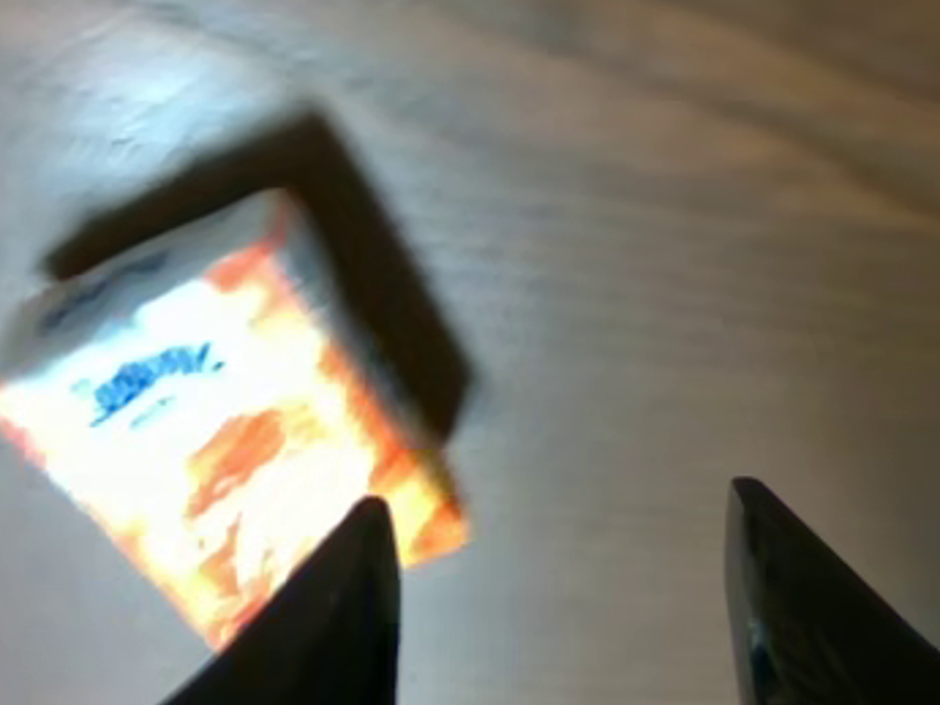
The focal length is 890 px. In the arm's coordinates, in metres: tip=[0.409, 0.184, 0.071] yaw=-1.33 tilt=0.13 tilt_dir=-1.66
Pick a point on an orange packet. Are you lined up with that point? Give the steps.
Orange packet: at (194, 393)
Going straight down, the gripper lands at: (489, 233)
Gap right in the image: about -0.049 m
Gap up in the image: about -0.012 m
Image right, in the arm's axes = (cos(yaw), sin(yaw)) = (cos(-1.33), sin(-1.33)) = (0.238, -0.971)
Image up, in the arm's axes = (-sin(yaw), cos(yaw)) = (0.971, 0.238)
Move = gap right * image right + gap up * image up = -0.049 * (0.238, -0.971) + (-0.012) * (0.971, 0.238) = (-0.023, 0.045) m
Goal = tip + move = (0.409, 0.184) + (-0.023, 0.045) = (0.386, 0.229) m
Distance to move = sqrt((-0.023)^2 + 0.045^2) = 0.051 m
Lined up (within 0.02 m)? 0.051 >= 0.02, so no
